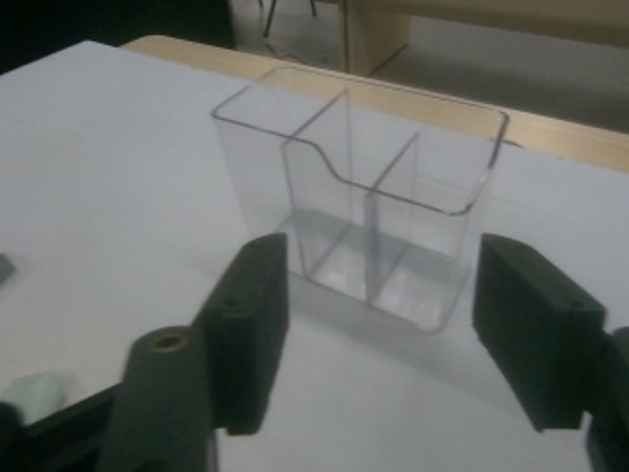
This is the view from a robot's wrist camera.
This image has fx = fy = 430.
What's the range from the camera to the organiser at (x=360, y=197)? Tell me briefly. The z-distance from the camera to the organiser at (x=360, y=197) is 0.186 m.
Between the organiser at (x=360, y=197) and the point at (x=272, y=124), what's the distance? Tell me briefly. The point at (x=272, y=124) lies at a distance from the organiser at (x=360, y=197) of about 0.084 m.
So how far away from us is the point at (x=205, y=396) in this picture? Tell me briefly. The camera is separated from the point at (x=205, y=396) by 0.056 m.
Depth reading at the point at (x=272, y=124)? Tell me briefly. The point at (x=272, y=124) is at a depth of 0.242 m.
